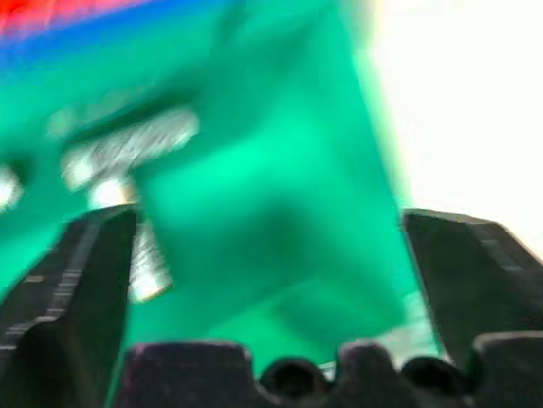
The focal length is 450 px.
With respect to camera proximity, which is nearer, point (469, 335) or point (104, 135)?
point (469, 335)

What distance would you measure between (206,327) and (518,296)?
0.499ft

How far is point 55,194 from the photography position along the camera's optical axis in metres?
0.167

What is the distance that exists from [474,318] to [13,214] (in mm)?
159

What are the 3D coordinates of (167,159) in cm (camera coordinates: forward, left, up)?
(18.3, 4.3, 1.8)

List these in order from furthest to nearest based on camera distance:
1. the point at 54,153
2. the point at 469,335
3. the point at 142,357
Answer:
the point at 54,153
the point at 469,335
the point at 142,357

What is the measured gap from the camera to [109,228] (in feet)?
0.262

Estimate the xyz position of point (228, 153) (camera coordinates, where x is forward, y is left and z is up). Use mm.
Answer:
(193, 19, 22)

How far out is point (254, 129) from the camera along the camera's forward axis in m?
0.194

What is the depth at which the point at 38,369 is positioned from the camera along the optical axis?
0.059 metres

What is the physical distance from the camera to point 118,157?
0.172 metres

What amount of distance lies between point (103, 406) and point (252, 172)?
5.46 inches

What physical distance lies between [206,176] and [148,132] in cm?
3.1

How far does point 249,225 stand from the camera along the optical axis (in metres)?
0.202

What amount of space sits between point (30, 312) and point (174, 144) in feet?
0.426

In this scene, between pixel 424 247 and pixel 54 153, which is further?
pixel 54 153

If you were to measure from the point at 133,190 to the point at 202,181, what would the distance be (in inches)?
1.16

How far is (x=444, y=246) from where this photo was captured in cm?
8.8

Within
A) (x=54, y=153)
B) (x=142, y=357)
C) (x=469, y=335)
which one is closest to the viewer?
(x=142, y=357)

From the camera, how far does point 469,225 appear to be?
0.269 ft

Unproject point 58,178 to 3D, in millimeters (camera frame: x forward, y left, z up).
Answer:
(166, 81, 10)

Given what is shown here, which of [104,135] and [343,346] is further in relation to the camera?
[104,135]

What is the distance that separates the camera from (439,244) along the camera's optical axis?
0.090m
